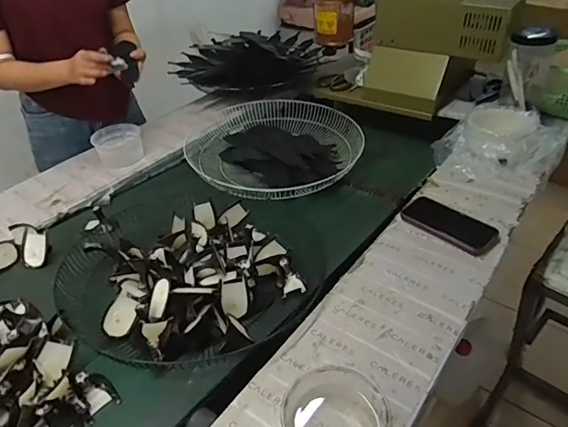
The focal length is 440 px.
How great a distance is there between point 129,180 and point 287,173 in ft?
1.209

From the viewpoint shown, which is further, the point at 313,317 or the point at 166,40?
the point at 166,40

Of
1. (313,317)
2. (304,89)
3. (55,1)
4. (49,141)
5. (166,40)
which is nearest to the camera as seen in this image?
(313,317)

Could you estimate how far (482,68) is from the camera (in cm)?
125.9

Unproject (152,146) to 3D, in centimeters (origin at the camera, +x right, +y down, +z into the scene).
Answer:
(-34.1, -17.4, 113.8)

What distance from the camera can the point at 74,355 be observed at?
0.618 metres

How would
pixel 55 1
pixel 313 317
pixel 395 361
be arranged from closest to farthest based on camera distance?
pixel 395 361, pixel 313 317, pixel 55 1

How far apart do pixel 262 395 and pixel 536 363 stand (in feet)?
3.977

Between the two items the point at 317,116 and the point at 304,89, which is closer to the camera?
the point at 317,116

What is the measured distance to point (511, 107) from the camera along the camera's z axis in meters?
1.022

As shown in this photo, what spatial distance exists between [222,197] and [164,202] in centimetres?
12.9

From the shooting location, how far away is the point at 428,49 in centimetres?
130.4

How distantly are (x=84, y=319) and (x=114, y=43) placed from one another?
817 millimetres

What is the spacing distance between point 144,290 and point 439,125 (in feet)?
2.932

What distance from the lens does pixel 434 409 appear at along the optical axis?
1.373 meters

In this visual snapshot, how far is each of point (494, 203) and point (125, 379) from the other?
0.723 meters

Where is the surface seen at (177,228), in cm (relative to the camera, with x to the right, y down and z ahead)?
(-21.1, 2.9, 87.2)

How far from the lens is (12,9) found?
3.303 ft

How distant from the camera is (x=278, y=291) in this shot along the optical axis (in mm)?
743

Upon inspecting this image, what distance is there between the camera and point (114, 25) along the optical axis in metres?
1.193

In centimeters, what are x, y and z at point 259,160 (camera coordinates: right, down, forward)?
(-6.0, -12.8, 105.8)

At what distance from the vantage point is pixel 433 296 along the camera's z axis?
67.3 cm

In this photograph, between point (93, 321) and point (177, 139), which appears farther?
point (177, 139)
